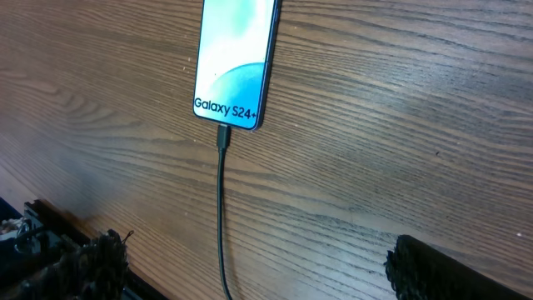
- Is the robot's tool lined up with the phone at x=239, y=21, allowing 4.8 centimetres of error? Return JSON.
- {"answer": false}
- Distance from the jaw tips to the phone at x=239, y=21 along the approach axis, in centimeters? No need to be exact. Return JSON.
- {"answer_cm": 18}
